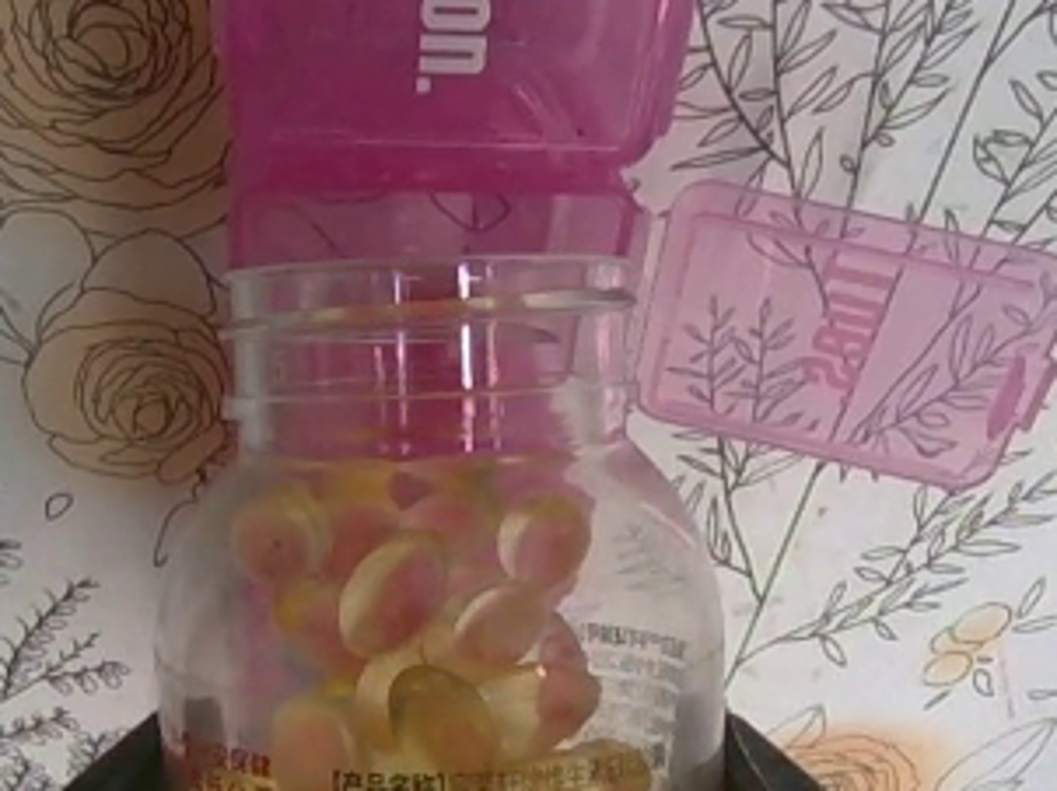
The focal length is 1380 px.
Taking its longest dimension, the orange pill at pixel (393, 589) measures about 1.0 cm.
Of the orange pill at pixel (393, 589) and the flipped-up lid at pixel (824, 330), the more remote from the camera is the flipped-up lid.
